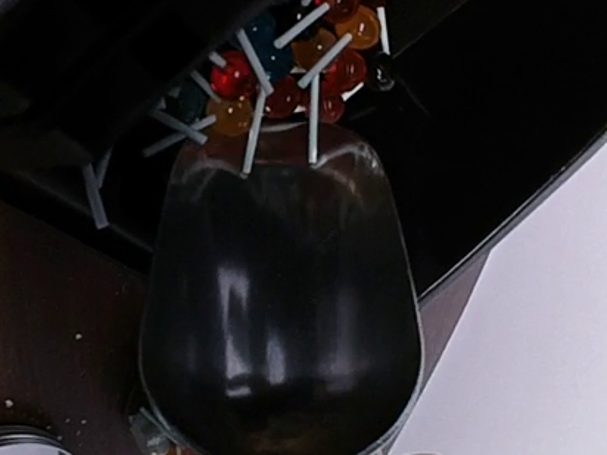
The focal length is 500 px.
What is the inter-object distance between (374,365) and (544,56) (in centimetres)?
11.6

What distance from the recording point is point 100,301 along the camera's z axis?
0.599 feet

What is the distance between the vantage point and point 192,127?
0.133 meters

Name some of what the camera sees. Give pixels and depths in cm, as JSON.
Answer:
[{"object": "lollipops", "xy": [290, 64], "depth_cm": 14.0}, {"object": "scoop", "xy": [276, 329], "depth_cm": 11.2}]

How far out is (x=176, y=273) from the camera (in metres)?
0.113

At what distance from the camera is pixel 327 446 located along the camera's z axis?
9.9 cm

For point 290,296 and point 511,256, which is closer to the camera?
point 290,296

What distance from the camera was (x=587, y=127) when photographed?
0.133 metres

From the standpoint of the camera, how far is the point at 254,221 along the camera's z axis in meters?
0.124

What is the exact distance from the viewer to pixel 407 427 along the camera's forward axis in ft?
2.397

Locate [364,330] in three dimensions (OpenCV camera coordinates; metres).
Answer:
(0.014, 0.024, 0.113)

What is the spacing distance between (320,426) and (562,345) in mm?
557

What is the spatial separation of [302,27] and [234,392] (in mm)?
97

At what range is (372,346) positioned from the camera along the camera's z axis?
0.111m

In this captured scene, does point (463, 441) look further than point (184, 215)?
Yes

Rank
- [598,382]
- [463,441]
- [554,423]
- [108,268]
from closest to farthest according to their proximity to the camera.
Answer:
[108,268]
[598,382]
[554,423]
[463,441]

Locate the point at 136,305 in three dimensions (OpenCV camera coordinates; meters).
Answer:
(-0.070, 0.033, 0.199)

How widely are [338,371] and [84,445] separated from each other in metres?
0.173
